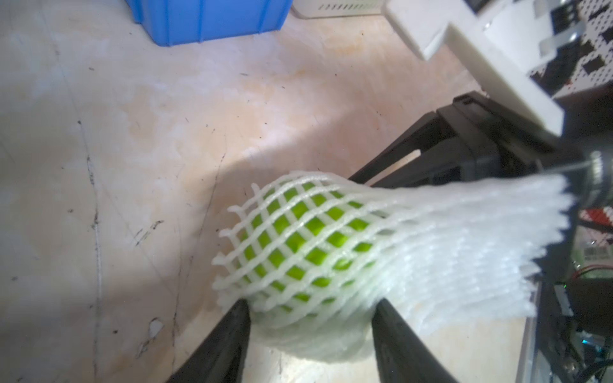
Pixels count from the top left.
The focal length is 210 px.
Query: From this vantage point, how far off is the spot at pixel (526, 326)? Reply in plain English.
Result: I'd estimate 9.9 in.
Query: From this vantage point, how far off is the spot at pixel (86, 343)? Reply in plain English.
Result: I'd estimate 3.6 in.
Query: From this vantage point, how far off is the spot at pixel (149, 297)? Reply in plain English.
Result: I'd estimate 4.2 in.
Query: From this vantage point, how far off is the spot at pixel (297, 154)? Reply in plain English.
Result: I'd estimate 6.9 in.
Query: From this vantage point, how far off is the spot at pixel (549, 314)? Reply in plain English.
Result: I'd estimate 10.8 in.
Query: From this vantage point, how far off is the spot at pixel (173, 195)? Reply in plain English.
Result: I'd estimate 4.9 in.
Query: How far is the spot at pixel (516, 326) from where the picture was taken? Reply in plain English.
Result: The depth is 9.5 in.
